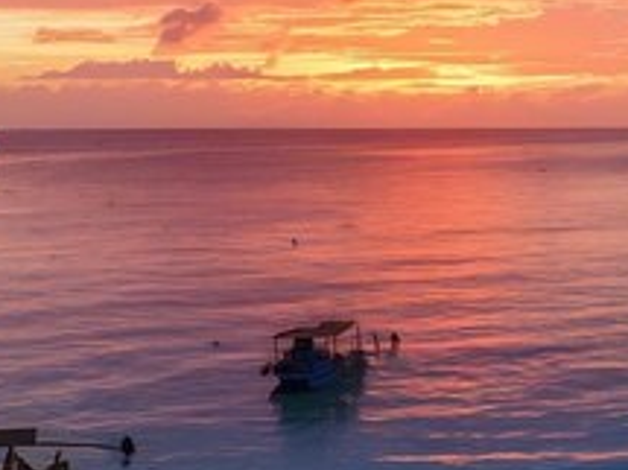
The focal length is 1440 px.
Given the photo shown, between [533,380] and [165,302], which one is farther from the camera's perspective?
[165,302]

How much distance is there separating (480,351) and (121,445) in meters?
22.4

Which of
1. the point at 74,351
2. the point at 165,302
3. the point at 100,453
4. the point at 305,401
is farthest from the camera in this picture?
the point at 165,302

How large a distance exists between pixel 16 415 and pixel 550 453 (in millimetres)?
18865

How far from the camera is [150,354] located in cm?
6277

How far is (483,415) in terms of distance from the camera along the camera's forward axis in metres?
50.0

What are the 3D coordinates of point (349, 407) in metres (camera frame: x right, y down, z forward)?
(1.26, 6.18, 52.56)

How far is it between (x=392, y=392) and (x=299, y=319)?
19953 millimetres

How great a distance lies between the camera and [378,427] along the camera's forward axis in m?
49.3

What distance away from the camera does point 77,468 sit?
4325cm

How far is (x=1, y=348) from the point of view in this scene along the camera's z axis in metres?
65.1

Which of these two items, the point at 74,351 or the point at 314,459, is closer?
the point at 314,459

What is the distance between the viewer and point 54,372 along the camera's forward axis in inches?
2328

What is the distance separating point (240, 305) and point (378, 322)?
9708 millimetres

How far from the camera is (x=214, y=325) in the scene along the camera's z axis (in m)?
71.7

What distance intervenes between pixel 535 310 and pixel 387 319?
7.79 metres

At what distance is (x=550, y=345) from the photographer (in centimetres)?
6379

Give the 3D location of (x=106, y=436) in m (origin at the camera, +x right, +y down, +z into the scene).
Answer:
(-6.69, 6.48, 47.13)

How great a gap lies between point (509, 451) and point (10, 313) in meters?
38.4

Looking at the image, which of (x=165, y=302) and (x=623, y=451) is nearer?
(x=623, y=451)

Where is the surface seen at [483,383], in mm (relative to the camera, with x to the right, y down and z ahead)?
(6494, 5686, 55836)

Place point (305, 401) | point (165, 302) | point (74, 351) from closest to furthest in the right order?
point (305, 401) < point (74, 351) < point (165, 302)

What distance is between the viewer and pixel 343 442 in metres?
47.1
